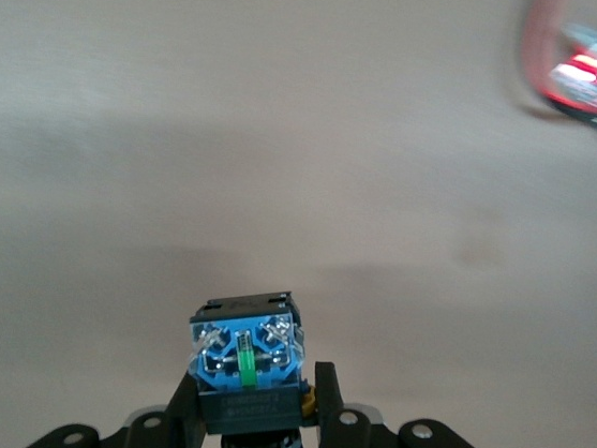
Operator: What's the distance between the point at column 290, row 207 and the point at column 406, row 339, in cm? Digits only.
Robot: 9.8
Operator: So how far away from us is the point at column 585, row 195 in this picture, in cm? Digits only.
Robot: 21.4
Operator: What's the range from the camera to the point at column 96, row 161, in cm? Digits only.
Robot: 21.1
